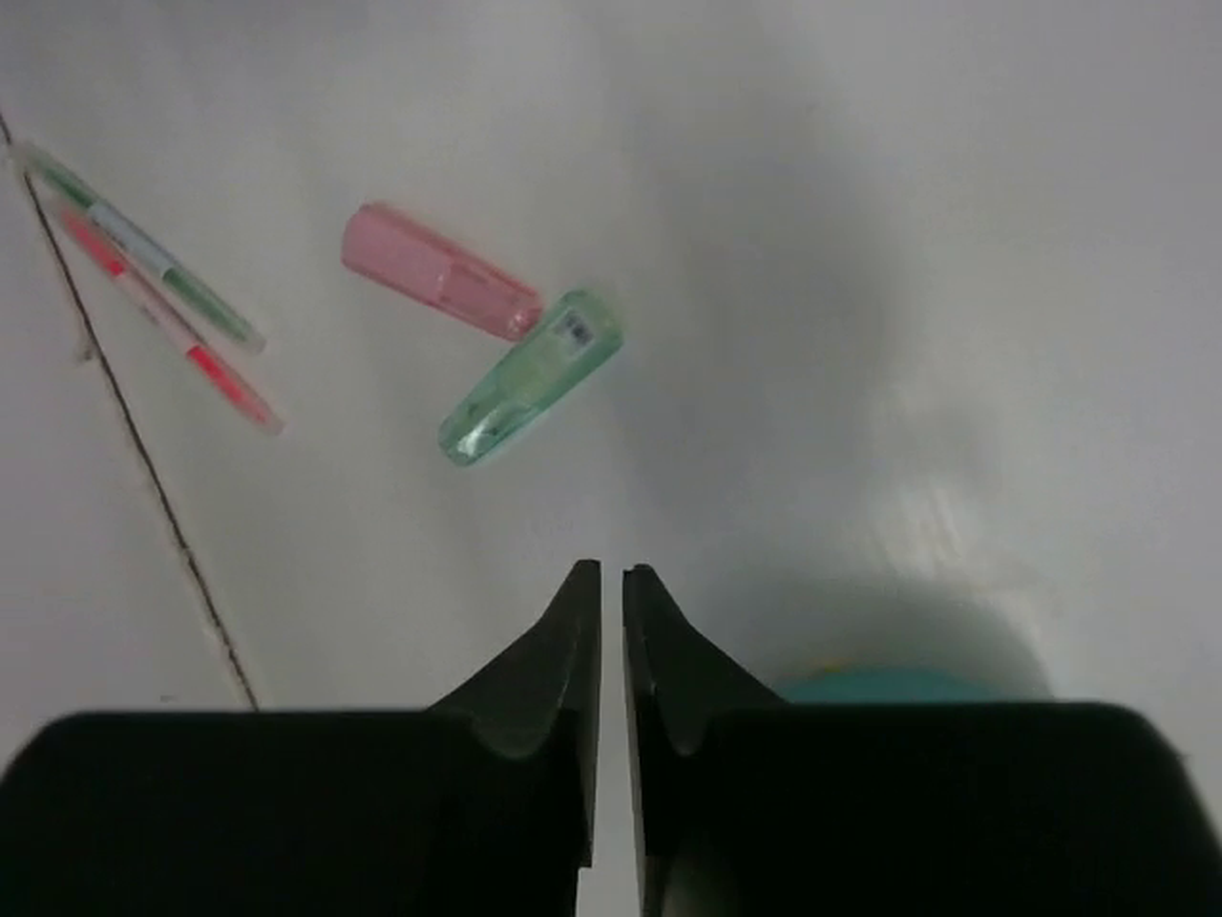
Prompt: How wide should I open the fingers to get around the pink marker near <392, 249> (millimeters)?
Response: about 26 mm

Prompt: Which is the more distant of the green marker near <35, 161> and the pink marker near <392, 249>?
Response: the green marker

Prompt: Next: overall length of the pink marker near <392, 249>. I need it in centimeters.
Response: about 8.4 cm

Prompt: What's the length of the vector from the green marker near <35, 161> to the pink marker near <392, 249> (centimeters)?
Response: about 19.2 cm

